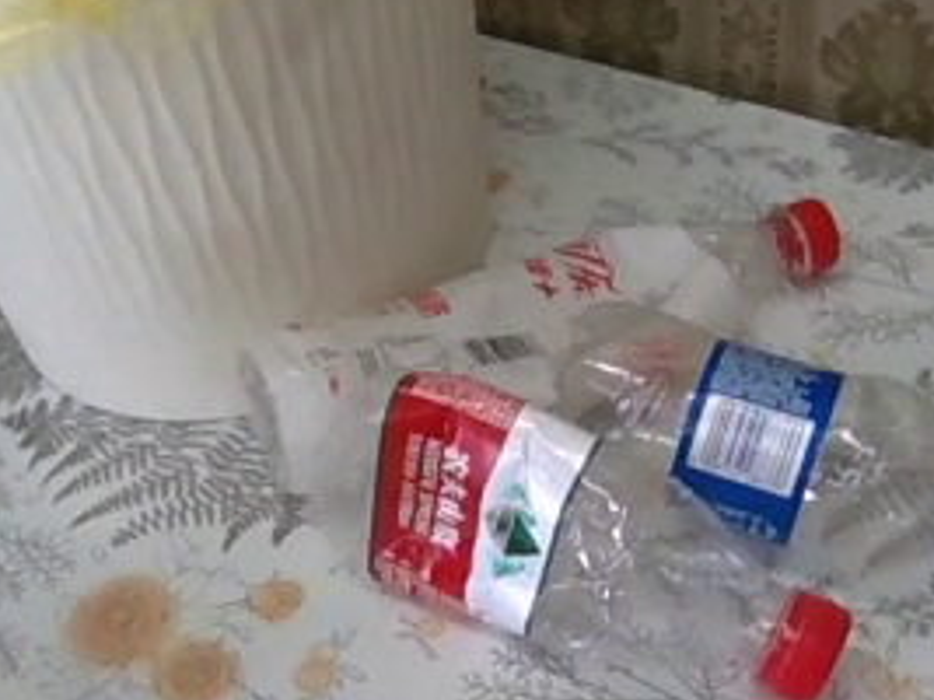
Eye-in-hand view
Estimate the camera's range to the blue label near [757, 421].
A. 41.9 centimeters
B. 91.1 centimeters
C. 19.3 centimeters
A.
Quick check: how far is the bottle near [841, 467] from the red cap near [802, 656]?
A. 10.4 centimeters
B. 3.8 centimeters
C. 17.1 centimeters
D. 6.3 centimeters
D.
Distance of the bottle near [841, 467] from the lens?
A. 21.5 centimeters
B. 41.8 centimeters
B.
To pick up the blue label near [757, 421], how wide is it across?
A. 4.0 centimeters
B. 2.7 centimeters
A.
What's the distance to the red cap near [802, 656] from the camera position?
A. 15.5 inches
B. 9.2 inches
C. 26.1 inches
A.
